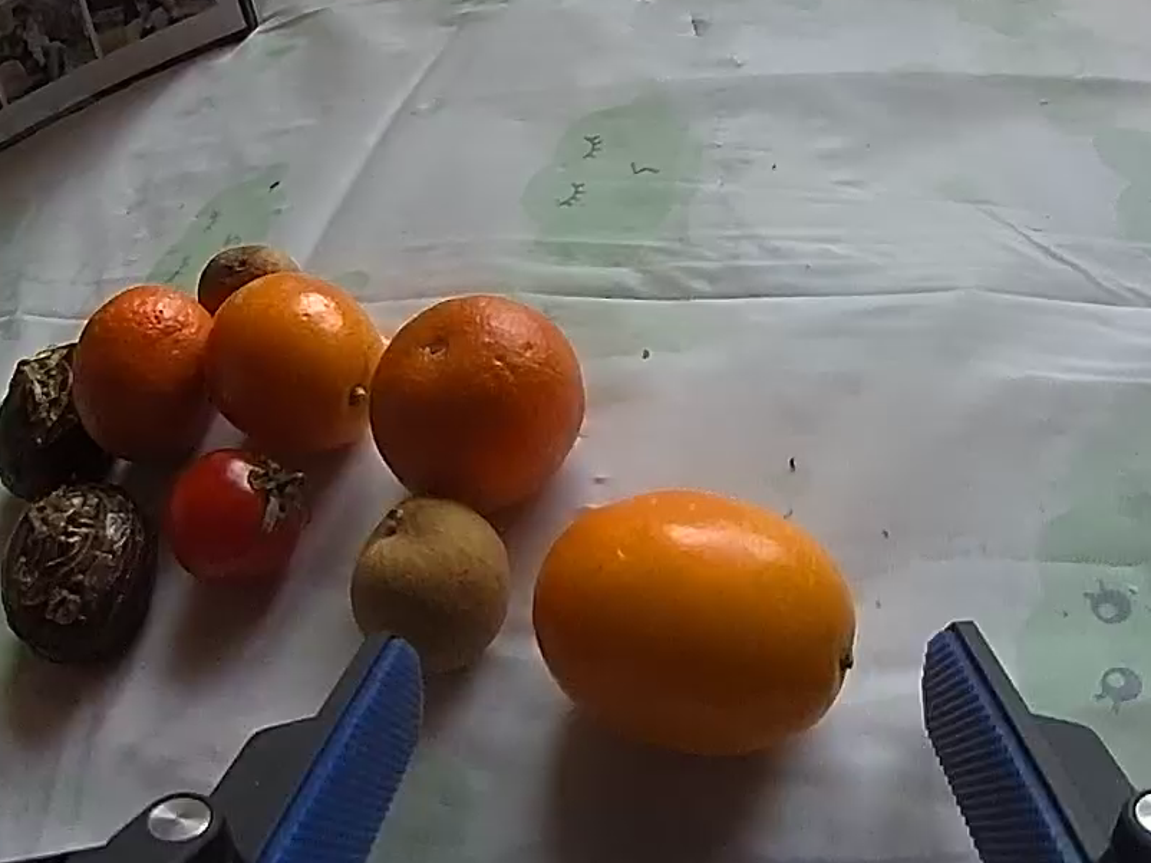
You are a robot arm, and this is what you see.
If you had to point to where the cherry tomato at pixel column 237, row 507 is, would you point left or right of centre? left
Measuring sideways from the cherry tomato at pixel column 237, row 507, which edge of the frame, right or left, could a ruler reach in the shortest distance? left
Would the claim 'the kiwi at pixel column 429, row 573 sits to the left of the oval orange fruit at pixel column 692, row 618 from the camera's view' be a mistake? no
